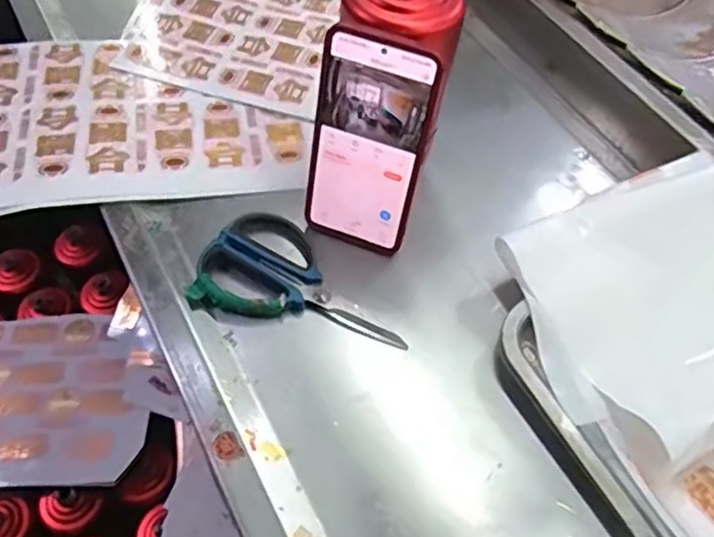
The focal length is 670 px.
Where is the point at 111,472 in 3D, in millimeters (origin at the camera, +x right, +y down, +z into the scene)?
(-302, 251, 822)

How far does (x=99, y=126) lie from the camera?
1.924 feet

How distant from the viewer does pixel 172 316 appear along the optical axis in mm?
485

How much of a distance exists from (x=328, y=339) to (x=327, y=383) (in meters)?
0.035

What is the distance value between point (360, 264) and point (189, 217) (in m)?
0.146

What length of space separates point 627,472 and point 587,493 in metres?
0.030

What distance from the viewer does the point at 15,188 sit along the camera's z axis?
0.539 m

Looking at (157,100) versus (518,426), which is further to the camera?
(157,100)

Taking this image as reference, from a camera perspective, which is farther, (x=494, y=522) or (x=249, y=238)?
(x=249, y=238)

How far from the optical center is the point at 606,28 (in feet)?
2.256

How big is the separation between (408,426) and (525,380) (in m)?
0.084

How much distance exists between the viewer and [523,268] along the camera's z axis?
49.1 cm

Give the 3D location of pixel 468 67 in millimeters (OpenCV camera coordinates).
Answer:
(113, -204, 678)

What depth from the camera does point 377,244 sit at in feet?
1.716

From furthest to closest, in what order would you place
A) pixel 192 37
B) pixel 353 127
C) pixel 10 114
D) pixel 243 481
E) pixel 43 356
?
pixel 43 356 → pixel 192 37 → pixel 10 114 → pixel 353 127 → pixel 243 481

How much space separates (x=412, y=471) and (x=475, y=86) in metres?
0.394

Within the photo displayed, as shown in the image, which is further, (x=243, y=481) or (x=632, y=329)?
(x=632, y=329)

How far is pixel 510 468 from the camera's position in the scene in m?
0.438

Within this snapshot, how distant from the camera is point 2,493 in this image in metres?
0.810

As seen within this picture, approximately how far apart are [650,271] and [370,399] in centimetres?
23.3

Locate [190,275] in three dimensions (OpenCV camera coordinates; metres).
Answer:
(-0.127, 0.005, 0.508)

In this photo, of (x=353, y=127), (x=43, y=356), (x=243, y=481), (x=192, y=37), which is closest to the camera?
(x=243, y=481)

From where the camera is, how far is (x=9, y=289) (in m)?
1.009
